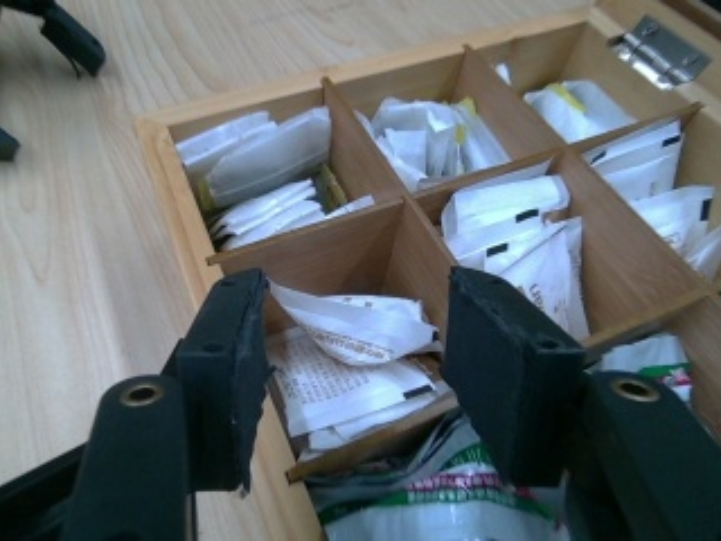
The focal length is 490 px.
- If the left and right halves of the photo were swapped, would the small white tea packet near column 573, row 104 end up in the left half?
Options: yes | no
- yes
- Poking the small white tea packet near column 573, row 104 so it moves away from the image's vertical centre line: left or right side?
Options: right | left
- left
